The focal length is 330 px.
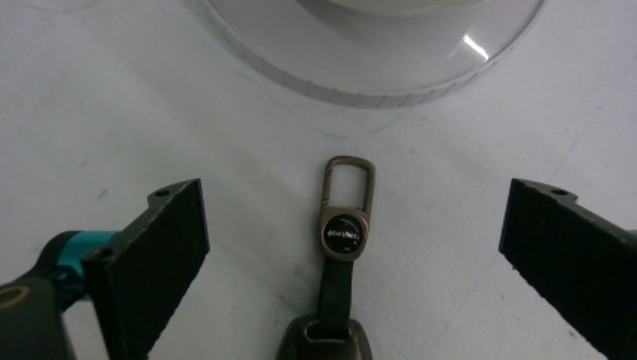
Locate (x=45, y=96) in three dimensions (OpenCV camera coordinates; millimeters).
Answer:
(-111, -34, 132)

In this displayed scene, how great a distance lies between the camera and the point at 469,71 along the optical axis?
0.136 m

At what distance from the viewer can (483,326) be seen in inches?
5.55

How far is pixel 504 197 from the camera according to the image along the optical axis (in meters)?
0.146

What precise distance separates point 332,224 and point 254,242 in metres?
0.033

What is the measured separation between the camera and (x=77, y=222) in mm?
130

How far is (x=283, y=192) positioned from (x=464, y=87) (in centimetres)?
9.5

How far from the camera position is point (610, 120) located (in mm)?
154

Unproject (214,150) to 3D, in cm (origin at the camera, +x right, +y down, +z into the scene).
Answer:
(-4.3, -1.2, 13.6)

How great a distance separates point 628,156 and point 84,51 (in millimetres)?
247

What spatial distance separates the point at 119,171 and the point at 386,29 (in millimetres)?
123

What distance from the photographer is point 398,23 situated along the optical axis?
13.2 cm

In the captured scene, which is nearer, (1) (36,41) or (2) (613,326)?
(2) (613,326)

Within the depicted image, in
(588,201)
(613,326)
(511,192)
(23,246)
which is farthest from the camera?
(588,201)

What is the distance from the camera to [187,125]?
13.6 centimetres

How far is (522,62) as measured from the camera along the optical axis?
0.498ft

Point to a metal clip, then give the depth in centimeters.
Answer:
(344,233), 13.2 centimeters

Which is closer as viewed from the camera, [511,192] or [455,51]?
[511,192]
